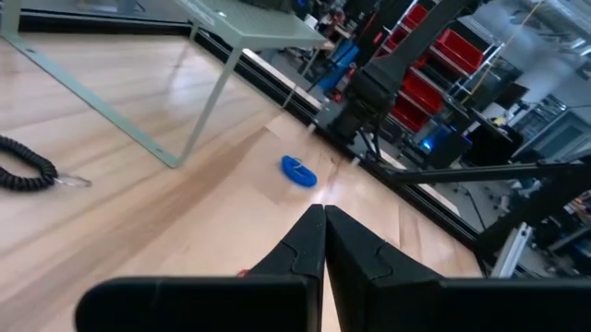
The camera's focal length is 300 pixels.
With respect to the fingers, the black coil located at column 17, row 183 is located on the left.
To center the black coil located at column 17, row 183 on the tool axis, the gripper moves 20.2 centimeters to the left and 2.4 centimeters down.
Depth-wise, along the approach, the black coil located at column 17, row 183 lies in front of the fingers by 8.9 centimeters.
